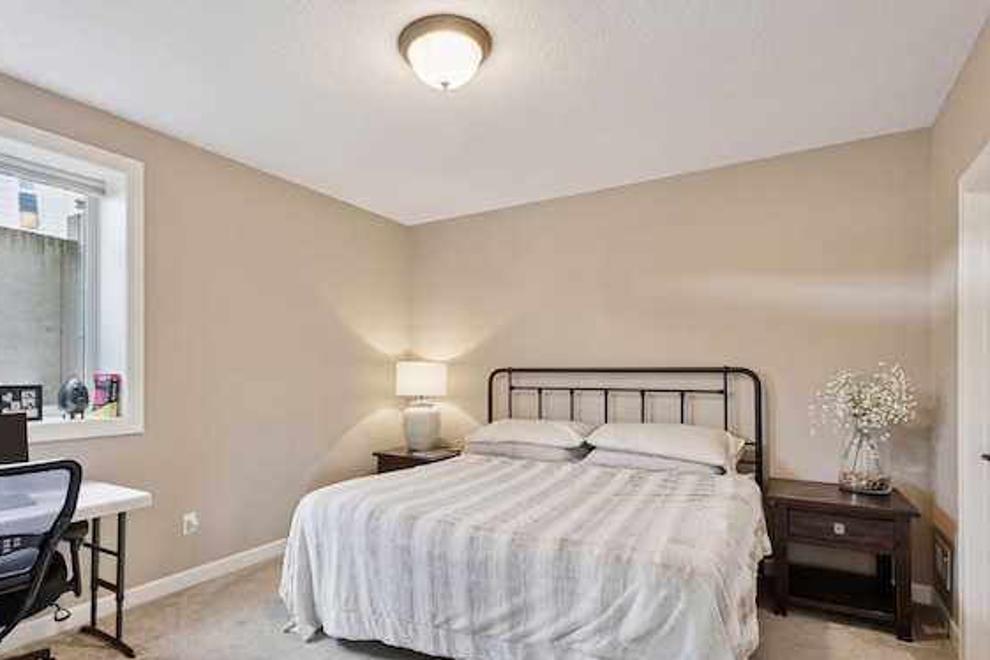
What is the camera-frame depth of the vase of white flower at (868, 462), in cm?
294.5
